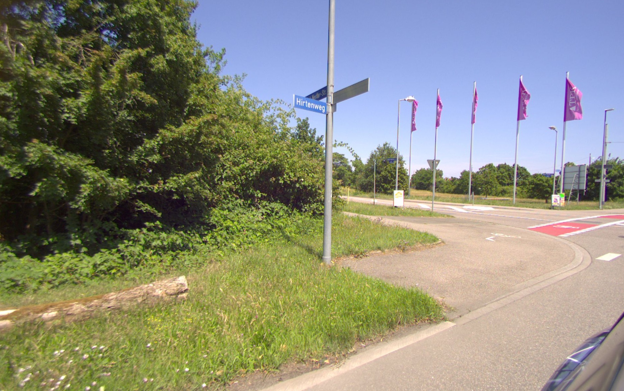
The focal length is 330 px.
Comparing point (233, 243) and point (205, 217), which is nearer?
point (233, 243)

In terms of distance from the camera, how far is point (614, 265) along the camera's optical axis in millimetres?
7018

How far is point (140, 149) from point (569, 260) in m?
9.62

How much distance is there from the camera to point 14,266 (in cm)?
548

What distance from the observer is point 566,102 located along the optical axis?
30975mm

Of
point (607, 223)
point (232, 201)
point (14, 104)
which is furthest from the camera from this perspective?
point (607, 223)

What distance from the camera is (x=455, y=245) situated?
27.2ft

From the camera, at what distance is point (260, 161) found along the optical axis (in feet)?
36.3

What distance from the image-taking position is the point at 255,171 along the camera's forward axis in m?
10.7

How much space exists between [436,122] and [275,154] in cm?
3024

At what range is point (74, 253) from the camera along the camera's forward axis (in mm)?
5825

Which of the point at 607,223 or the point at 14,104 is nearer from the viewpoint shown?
the point at 14,104

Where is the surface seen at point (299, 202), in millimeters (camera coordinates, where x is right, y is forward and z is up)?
(-470, 12042, -254)

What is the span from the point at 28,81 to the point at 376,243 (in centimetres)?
696

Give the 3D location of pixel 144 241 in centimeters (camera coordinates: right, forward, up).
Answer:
(-334, 663, -87)

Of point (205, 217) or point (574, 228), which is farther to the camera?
point (574, 228)

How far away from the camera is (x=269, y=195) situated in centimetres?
1187

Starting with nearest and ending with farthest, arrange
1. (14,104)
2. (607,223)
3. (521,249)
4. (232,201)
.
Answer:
(14,104), (521,249), (232,201), (607,223)

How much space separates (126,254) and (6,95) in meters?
3.37

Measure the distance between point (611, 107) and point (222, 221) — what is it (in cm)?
3636

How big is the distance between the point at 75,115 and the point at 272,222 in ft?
16.9

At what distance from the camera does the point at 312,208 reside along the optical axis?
12.0 meters

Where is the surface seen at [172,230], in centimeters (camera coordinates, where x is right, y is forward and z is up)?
(-357, 849, -86)
